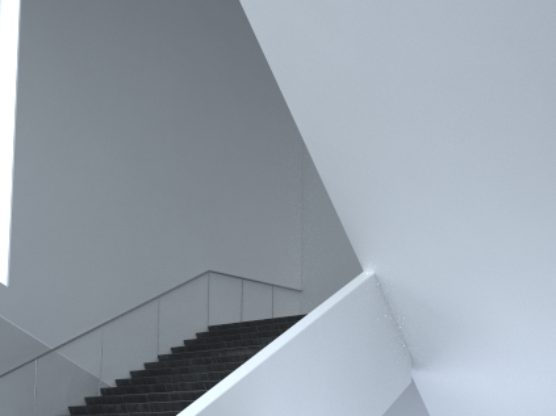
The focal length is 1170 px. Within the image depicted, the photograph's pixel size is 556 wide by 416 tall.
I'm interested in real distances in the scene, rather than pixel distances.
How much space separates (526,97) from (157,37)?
39.7 feet

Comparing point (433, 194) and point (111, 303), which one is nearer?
point (433, 194)

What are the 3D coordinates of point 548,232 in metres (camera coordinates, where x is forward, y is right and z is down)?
(13.16, 3.10, 0.28)

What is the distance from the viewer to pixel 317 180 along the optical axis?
26.1 metres

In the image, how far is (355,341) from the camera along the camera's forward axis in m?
15.9

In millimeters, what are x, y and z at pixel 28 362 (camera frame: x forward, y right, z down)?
(18939, -3992, 2499)

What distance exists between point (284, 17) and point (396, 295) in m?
5.02

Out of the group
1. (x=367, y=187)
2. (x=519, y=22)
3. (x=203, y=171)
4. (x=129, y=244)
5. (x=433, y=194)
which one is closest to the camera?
(x=519, y=22)

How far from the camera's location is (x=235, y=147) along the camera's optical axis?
962 inches

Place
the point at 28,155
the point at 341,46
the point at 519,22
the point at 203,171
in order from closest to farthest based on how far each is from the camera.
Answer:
the point at 519,22, the point at 341,46, the point at 28,155, the point at 203,171

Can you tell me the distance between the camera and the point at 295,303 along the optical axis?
84.2 feet

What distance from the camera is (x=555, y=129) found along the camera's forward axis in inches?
464

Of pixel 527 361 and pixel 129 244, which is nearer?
pixel 527 361

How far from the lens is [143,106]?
72.5 ft

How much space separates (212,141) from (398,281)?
8250 mm

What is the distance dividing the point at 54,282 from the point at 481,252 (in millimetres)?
8169

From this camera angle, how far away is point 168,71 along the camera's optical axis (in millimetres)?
22838

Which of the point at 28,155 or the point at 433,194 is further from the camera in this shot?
the point at 28,155

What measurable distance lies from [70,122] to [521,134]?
10.2 m

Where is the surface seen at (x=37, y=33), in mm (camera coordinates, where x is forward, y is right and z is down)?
(20003, -3966, -2877)

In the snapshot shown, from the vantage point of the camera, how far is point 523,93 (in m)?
11.7

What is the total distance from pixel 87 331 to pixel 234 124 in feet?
20.5

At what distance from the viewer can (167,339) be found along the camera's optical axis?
863 inches
